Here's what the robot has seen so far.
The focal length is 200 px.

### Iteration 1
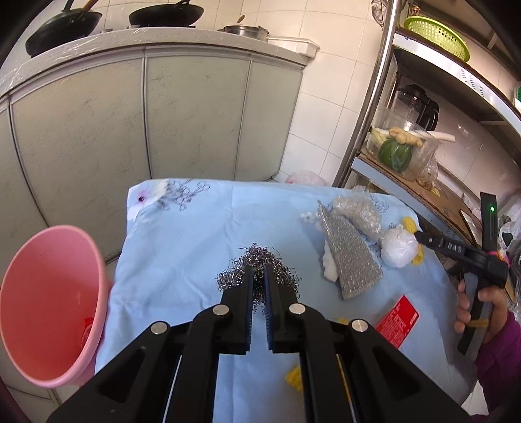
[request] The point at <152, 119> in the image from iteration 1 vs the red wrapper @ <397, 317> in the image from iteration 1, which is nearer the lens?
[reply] the red wrapper @ <397, 317> in the image from iteration 1
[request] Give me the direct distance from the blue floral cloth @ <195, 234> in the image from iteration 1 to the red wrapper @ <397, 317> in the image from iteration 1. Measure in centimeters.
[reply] 26.1 cm

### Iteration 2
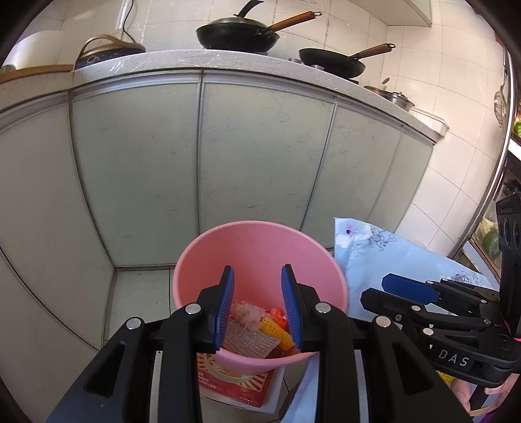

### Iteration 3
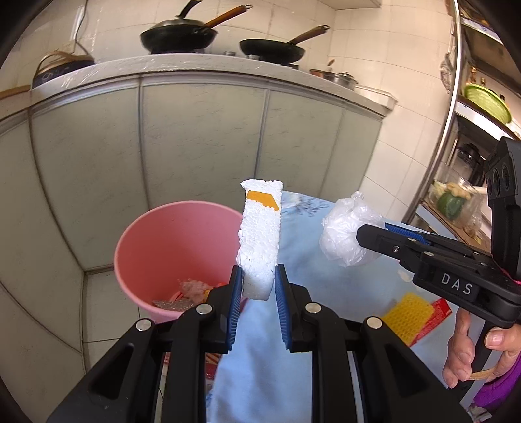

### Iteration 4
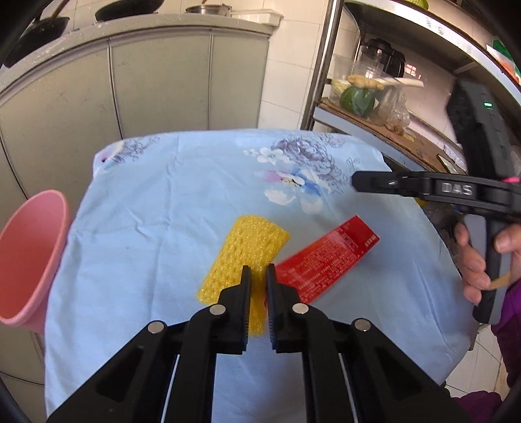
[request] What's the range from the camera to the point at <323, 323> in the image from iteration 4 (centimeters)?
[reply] 6.8 cm
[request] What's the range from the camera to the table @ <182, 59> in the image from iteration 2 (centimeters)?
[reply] 32.6 cm
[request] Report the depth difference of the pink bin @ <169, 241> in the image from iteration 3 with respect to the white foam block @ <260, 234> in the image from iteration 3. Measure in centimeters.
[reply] 22.7 cm
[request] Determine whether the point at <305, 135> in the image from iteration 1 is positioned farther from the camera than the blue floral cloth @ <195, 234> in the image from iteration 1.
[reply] yes
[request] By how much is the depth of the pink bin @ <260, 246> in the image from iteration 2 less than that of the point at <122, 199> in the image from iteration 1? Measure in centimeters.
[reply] 19.2 cm
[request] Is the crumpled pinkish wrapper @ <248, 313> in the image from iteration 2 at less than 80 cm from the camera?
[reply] yes
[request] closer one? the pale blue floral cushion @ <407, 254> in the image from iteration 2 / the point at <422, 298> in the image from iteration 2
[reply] the point at <422, 298> in the image from iteration 2
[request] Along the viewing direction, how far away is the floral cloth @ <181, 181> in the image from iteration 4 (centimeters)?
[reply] 23.8 cm
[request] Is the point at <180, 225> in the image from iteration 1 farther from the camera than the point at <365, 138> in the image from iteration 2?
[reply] no
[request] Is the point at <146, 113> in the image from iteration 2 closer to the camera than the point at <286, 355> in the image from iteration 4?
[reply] no
